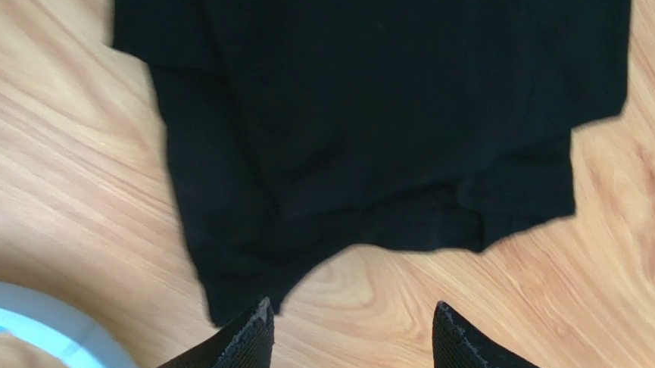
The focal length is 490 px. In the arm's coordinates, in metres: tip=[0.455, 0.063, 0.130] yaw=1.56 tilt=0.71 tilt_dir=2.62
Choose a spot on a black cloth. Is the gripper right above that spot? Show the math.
Black cloth: pixel (375, 98)
Where the gripper would land: (274, 239)
Offset right in the picture ≈ 0.048 m
Offset up in the picture ≈ 0.066 m
Picture right, in the arm's axes = (cos(yaw), sin(yaw)) = (cos(1.56), sin(1.56)) = (0.011, 1.000)
Picture up, in the arm's axes = (-sin(yaw), cos(yaw)) = (-1.000, 0.011)
Move = offset right × picture right + offset up × picture up = 0.048 × (0.011, 1.000) + 0.066 × (-1.000, 0.011) = (-0.065, 0.049) m
Goal = tip + move = (0.455, 0.063) + (-0.065, 0.049) = (0.390, 0.112) m
Distance to move = √((-0.065)² + 0.049²) = 0.081 m
Lined up (within 0.02 m)? 0.081 ≥ 0.02, so no
